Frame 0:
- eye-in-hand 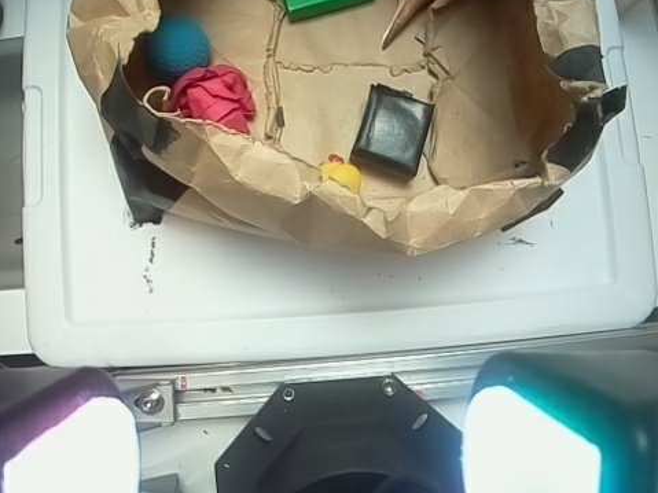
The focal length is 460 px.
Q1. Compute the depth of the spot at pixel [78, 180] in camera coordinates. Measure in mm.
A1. 291 millimeters

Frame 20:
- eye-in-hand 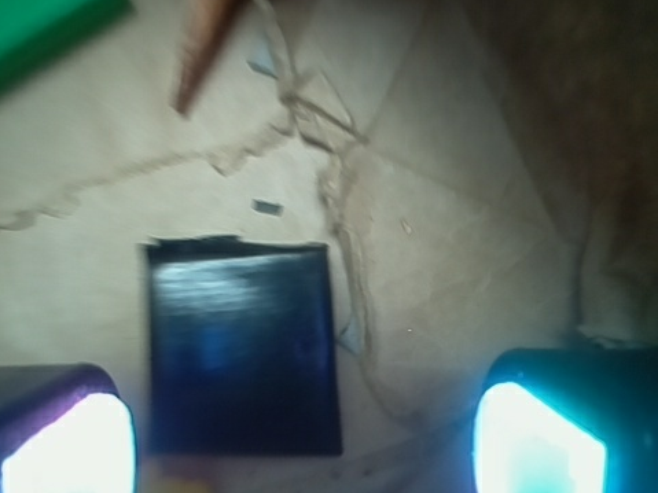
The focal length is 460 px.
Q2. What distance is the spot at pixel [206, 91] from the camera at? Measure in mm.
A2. 123 millimeters

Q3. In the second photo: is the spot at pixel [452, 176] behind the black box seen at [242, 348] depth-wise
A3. yep

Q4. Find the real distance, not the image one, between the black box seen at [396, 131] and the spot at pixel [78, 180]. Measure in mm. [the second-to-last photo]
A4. 213 millimeters

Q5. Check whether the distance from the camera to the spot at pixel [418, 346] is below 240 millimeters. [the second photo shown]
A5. yep

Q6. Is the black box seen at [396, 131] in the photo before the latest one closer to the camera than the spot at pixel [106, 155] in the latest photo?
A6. nope

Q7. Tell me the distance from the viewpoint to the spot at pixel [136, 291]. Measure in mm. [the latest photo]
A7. 117 millimeters

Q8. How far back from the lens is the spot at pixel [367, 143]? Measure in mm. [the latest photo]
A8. 125 millimeters

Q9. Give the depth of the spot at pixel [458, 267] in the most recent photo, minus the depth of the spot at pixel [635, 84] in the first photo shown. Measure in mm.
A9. -188 millimeters

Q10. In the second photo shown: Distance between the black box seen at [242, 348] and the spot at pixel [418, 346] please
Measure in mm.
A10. 49 millimeters

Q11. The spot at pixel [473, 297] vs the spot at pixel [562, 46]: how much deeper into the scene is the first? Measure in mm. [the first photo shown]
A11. 94 millimeters

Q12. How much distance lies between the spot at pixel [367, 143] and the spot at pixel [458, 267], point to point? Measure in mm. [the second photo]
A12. 41 millimeters

